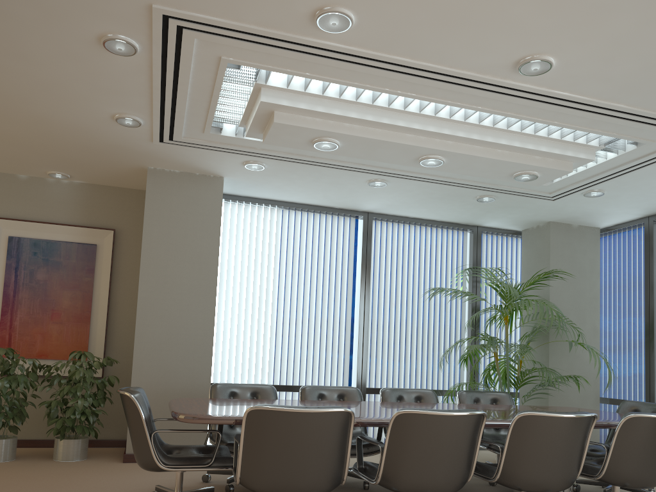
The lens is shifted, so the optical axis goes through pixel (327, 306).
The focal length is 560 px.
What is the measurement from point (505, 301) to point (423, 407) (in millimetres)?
2583

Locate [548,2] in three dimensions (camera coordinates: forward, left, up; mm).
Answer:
(2960, -1153, 1592)

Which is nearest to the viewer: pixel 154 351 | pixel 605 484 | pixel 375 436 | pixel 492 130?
pixel 492 130

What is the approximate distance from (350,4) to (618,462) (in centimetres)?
344

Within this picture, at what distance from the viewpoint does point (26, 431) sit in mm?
6237

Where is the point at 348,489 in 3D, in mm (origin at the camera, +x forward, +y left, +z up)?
(4923, -181, -1601)

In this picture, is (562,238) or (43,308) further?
(562,238)

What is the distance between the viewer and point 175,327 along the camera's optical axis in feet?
19.3

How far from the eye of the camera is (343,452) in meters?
3.35

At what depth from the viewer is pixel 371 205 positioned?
700 cm

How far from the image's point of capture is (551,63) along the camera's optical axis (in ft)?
11.5

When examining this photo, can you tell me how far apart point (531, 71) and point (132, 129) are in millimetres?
3292

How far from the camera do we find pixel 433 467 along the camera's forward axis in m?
3.41

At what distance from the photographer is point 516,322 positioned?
7.98 m

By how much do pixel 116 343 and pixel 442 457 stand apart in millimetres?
4495

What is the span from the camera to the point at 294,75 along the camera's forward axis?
3.83m

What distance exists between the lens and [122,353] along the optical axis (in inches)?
259

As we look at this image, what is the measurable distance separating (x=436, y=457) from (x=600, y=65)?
2645mm

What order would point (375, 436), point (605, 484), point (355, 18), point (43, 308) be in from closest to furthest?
point (355, 18) → point (605, 484) → point (43, 308) → point (375, 436)

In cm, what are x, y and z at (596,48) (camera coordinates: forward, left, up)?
(336, -160, 153)

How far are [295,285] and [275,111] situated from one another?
3123 mm

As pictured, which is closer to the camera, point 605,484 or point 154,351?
point 605,484

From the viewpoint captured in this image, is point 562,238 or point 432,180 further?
point 562,238
